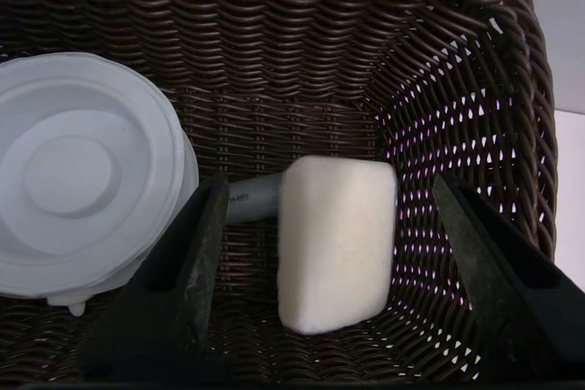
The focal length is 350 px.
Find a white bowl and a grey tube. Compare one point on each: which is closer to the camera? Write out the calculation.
White bowl: at (64, 173), depth ≈ 16.3 cm
Grey tube: at (252, 197), depth ≈ 19.7 cm
Compare the depths: 16.3 < 19.7
Closer to the camera: white bowl
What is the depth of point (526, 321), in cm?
7.0
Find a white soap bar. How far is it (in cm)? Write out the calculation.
Location: (336, 243)
Edges: (329, 331), (341, 157)
Apparent size = sqrt((341 - 329)^2 + (331 - 157)^2) = 174 px
Physical size ≈ 8.4 cm
Distance from the camera = focal length * physical size / apparent size = 350 * 8.4 / 174 = 16.9 cm
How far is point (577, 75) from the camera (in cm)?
23.1
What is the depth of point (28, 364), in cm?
14.7
